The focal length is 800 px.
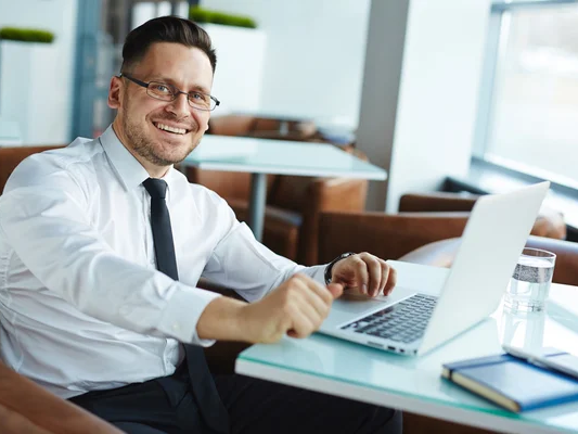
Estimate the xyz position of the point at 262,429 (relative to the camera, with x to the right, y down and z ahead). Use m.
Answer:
(-0.06, 0.48, 1.81)

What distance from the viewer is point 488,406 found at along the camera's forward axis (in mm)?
1136

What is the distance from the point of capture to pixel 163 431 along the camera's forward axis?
167cm

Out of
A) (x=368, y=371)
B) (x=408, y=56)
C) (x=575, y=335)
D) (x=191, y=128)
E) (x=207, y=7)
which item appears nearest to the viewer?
(x=368, y=371)

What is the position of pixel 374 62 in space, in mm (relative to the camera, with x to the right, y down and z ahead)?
(528, -953, 4941)

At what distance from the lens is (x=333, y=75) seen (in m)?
8.85

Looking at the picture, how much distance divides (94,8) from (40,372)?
27.9ft

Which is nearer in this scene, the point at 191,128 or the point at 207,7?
the point at 191,128

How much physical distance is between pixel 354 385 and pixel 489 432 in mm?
1136

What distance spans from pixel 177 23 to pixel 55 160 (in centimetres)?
46

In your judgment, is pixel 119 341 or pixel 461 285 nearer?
pixel 461 285

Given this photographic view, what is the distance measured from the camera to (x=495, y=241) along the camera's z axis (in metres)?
1.35

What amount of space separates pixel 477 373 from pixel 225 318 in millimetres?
398

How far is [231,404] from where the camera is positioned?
1846 millimetres

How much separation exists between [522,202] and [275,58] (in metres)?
7.77

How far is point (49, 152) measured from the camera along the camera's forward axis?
171 cm

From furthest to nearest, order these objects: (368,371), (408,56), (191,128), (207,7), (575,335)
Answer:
(207,7) > (408,56) > (191,128) > (575,335) > (368,371)

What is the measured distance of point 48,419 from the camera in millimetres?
1179

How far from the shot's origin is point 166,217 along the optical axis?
70.4 inches

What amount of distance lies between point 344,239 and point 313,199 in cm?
89

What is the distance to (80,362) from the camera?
5.46 ft

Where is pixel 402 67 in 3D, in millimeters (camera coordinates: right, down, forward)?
(668, -875, 4703)

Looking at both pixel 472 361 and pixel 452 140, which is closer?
pixel 472 361
